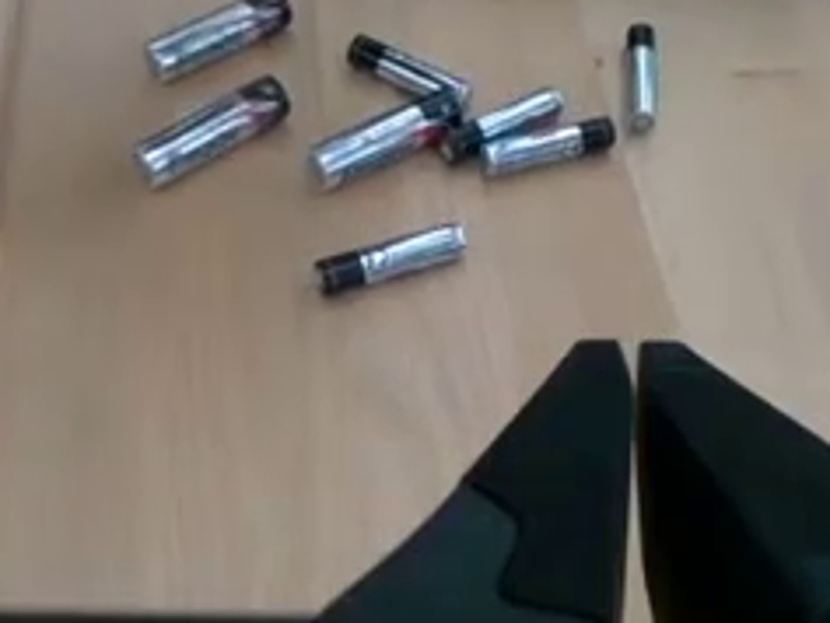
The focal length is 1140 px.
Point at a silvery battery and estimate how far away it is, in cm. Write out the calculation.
Pixel: (404, 127)
Opposite edges: (313, 170), (458, 108)
Apparent size = √((458 - 313)² + (170 - 108)²) = 158 px
Real size ≈ 5.0 cm
Distance from the camera = focal length × real size / apparent size = 1140 × 5.0 / 158 = 36.1 cm
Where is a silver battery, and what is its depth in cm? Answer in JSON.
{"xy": [422, 250], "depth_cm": 32.2}
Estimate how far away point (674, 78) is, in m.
0.39
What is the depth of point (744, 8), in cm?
42.1
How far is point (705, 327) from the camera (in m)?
0.33
